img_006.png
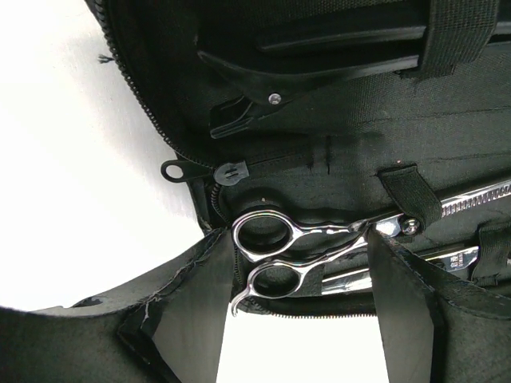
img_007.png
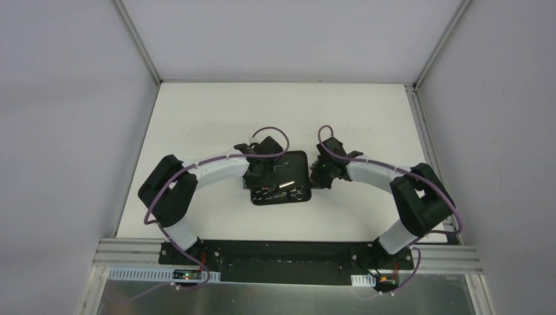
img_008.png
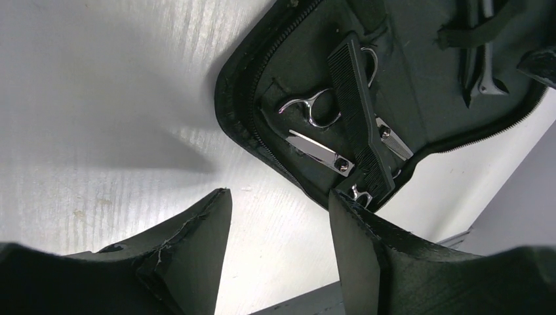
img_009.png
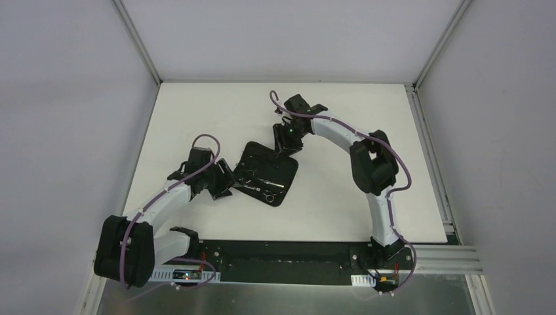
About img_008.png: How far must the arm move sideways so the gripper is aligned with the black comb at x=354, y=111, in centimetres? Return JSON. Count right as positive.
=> {"right_cm": 4.9}
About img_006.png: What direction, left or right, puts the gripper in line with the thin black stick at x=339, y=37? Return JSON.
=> {"answer": "right"}
